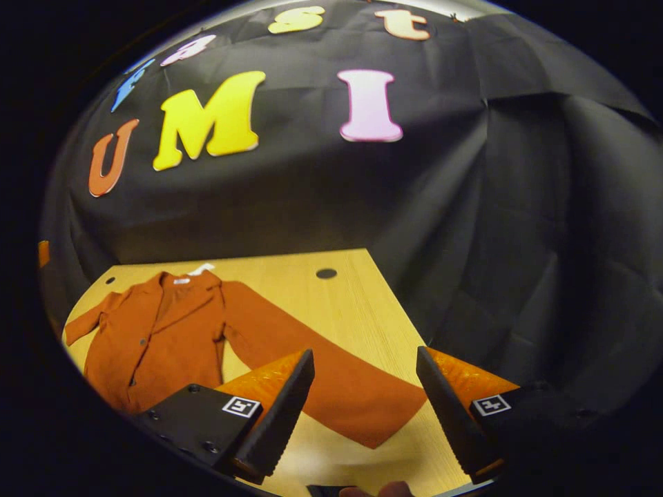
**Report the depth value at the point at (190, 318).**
370 mm

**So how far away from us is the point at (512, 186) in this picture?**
448 mm

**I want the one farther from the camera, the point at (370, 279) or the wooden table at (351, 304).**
the point at (370, 279)

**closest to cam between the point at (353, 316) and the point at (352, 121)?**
the point at (353, 316)

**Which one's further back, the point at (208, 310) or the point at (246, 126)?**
the point at (246, 126)

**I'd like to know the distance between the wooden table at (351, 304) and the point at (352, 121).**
518 mm

